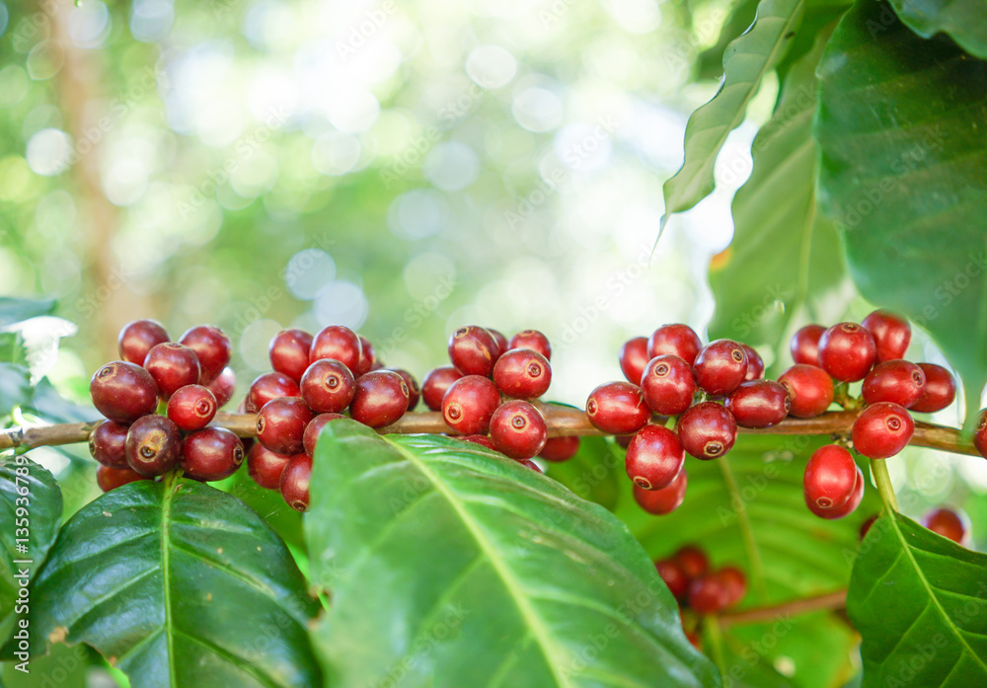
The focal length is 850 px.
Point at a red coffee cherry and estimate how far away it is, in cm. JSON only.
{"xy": [618, 408], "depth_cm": 19.1}
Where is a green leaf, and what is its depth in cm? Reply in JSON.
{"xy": [778, 227], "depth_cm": 28.6}
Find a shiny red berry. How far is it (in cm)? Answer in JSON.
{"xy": [123, 392], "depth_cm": 18.6}
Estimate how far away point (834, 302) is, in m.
0.290
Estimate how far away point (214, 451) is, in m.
0.188
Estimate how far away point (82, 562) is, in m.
0.171
